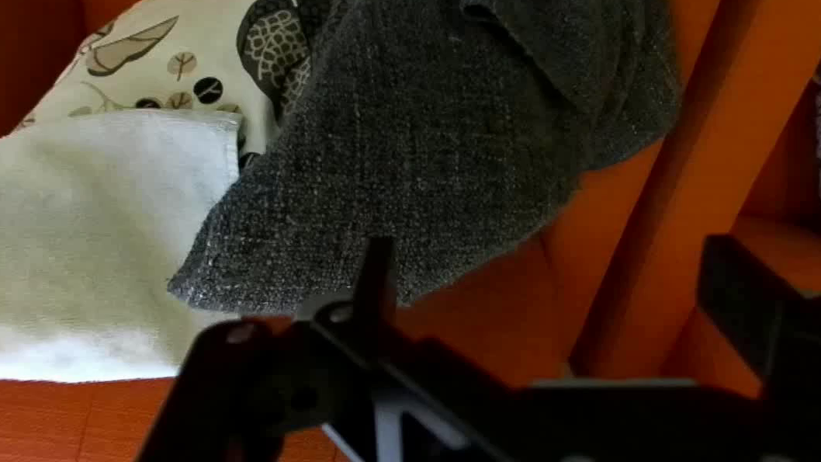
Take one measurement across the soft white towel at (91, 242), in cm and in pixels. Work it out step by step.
True size ≈ 17.1 cm
Opposite edges: (91, 115), (91, 380)
Size in the image = 380 - 115 = 265 px
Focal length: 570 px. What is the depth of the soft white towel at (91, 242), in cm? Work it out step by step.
Depth = focal length * true size / size in the image = 570 * 17.1 / 265 = 36.8 cm
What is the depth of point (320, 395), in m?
0.115
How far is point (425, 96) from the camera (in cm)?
30.7
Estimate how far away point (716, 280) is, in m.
0.151
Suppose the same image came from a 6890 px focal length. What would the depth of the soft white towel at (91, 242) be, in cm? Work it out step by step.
Depth = focal length * true size / size in the image = 6890 * 17.1 / 265 = 444.6 cm
